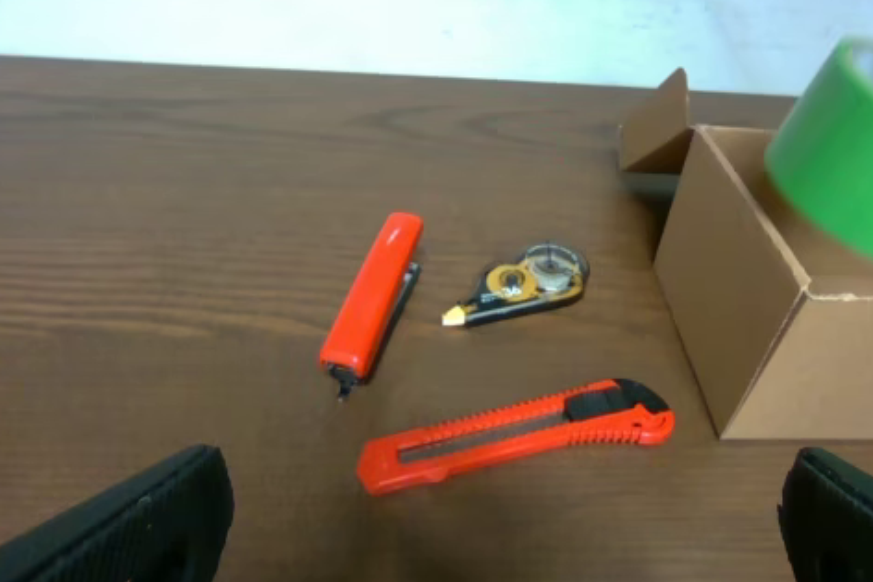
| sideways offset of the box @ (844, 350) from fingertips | 14 centimetres to the right |
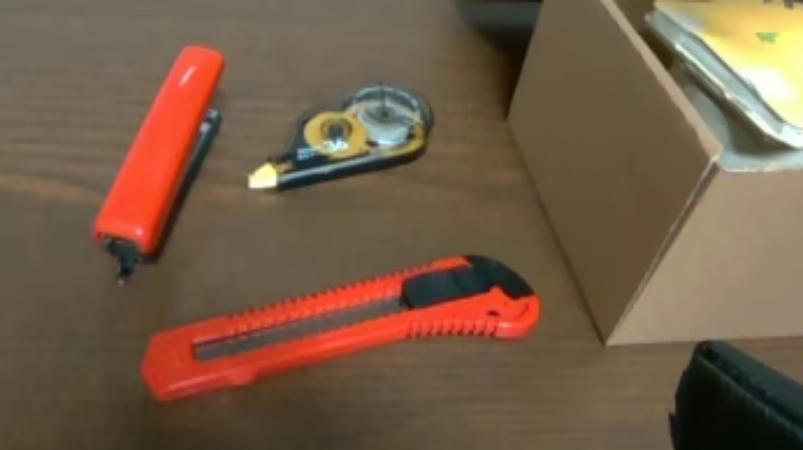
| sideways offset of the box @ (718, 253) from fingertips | 13 centimetres to the right |
